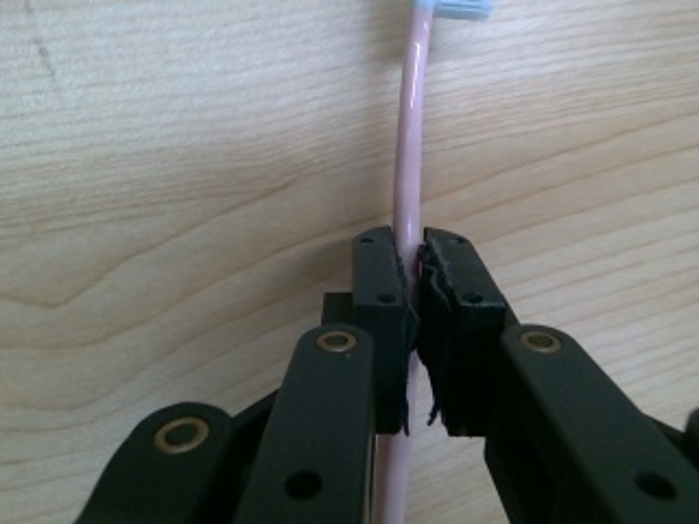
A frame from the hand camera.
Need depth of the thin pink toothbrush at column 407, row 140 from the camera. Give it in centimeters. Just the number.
10.0
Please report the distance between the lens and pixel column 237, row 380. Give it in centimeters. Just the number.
11.6
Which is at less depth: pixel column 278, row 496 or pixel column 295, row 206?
pixel column 278, row 496
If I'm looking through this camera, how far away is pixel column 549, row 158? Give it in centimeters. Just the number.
12.0
